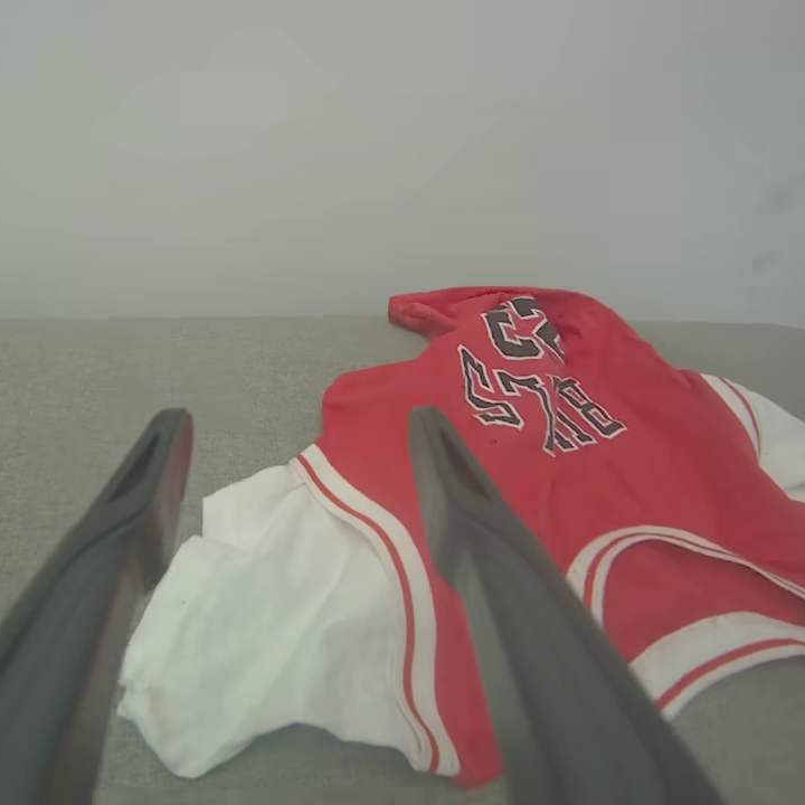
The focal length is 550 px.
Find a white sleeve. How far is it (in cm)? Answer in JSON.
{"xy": [265, 641], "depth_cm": 20.5}
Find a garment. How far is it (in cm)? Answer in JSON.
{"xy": [712, 521], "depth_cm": 28.9}
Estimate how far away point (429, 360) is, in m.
0.331
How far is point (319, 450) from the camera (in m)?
0.290
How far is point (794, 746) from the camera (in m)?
0.203
